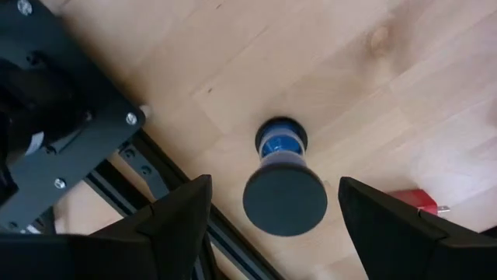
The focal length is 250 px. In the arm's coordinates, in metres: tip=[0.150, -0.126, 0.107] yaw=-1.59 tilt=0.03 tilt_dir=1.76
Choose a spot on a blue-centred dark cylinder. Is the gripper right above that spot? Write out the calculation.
Blue-centred dark cylinder: pixel (283, 187)
Where the gripper would land: (272, 167)
Offset right in the picture ≈ 0.006 m
Offset up in the picture ≈ -0.010 m
Picture right, in the arm's axes = (cos(yaw), sin(yaw)) = (cos(-1.59), sin(-1.59)) = (-0.019, -1.000)
Picture up, in the arm's axes = (-sin(yaw), cos(yaw)) = (1.000, -0.019)
Move = offset right * picture right + offset up * picture up = 0.006 * (-0.019, -1.000) + (-0.010) * (1.000, -0.019) = (-0.010, -0.006) m
Goal = tip + move = (0.150, -0.126) + (-0.010, -0.006) = (0.140, -0.132) m
Distance to move = sqrt((-0.010)^2 + (-0.006)^2) = 0.012 m
Lined up (within 0.02 m)? 0.012 < 0.02, so yes
